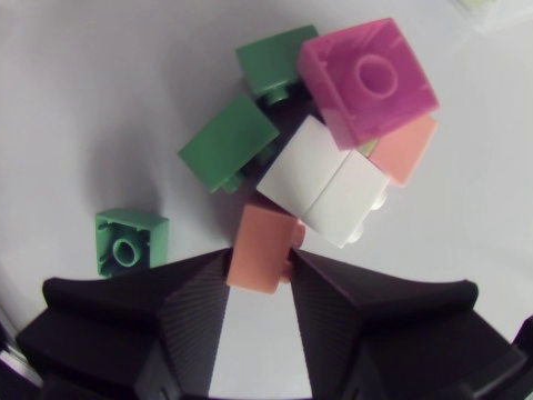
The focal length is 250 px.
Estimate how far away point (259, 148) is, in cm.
8.4
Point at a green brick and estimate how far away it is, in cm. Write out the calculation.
Pixel: (238, 133)
Endpoints: (197, 178), (265, 117)
Span in pixels = sqrt((265 - 197)^2 + (178 - 117)^2) = 91 px
True span: about 3.1 cm
Depth = focal length * true span / span in pixels = 250 * 3.1 / 91 = 8.5 cm
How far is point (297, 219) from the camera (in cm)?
8.7
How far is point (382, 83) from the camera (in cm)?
6.2
